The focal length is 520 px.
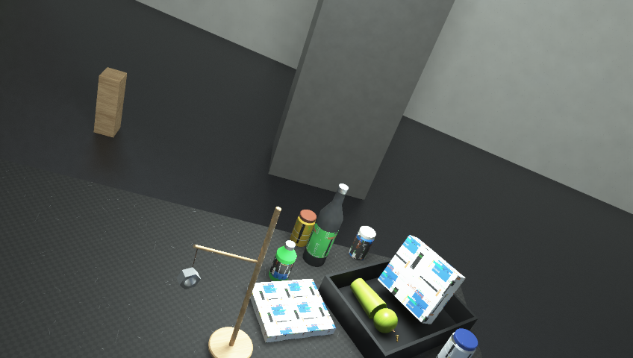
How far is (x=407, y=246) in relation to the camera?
1605 millimetres

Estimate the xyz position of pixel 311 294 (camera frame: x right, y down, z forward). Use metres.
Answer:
(-0.014, 0.343, 1.536)

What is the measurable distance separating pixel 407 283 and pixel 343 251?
292 millimetres

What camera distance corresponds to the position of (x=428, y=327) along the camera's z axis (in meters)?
1.613

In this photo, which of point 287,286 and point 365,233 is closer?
point 287,286

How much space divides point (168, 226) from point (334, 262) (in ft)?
1.806

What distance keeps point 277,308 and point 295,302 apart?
65mm

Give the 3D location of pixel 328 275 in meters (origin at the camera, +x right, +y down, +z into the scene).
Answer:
(0.037, 0.290, 1.557)

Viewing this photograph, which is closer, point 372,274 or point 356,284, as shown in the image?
point 356,284

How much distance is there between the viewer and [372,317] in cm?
156.9

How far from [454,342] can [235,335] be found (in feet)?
1.953

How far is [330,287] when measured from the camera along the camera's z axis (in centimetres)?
153.7

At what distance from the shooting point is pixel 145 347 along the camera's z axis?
1.259 m

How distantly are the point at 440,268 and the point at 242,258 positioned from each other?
661 millimetres

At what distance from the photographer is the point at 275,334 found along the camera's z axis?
137.7 centimetres

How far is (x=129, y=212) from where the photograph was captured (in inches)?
63.88

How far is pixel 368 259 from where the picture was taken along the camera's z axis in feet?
5.895

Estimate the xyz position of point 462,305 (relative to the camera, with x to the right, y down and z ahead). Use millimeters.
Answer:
(461, 400, 1642)

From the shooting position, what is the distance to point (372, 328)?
5.039 ft

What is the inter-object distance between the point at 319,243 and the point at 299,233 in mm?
99
